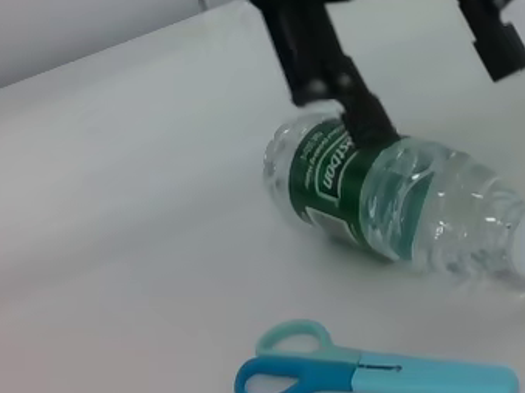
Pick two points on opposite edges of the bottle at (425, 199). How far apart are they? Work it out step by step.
True size ~ 5.7 cm
Endpoints: (406, 261), (442, 146)
Apparent size = sqrt((442 - 406)**2 + (261 - 146)**2) = 121 px
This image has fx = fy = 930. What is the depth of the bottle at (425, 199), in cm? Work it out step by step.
Depth = focal length * true size / apparent size = 930 * 5.7 / 121 = 43.8 cm
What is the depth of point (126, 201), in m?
0.596
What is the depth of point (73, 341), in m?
0.480
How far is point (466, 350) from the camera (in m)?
0.404
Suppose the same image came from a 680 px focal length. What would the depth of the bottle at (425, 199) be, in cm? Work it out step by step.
Depth = focal length * true size / apparent size = 680 * 5.7 / 121 = 32.0 cm
